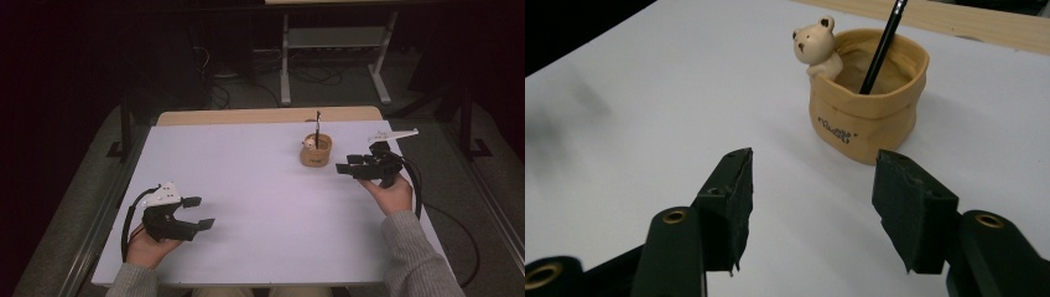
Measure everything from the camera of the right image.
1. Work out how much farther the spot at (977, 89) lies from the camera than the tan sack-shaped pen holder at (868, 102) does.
about 7.7 cm
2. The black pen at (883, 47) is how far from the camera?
about 18.7 cm
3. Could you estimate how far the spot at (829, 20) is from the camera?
about 16.3 cm
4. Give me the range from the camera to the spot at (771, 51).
about 34.8 cm
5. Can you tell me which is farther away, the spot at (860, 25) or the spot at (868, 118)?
the spot at (860, 25)
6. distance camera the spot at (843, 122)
about 19.1 cm
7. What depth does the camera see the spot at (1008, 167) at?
about 19.2 cm
